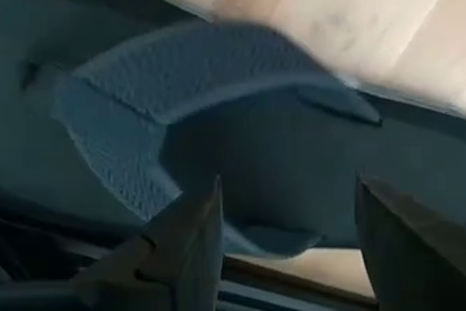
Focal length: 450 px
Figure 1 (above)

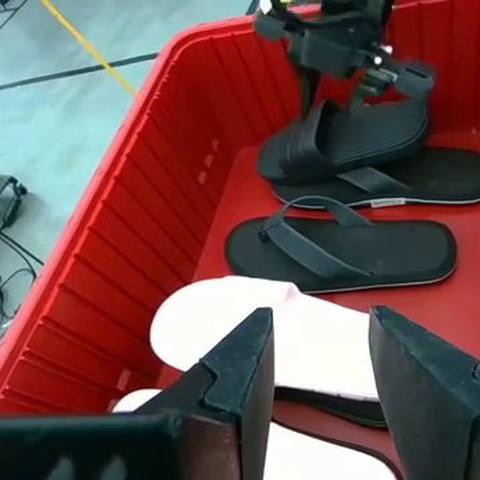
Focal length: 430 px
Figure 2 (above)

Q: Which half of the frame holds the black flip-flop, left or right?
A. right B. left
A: A
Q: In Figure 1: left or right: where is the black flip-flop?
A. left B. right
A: A
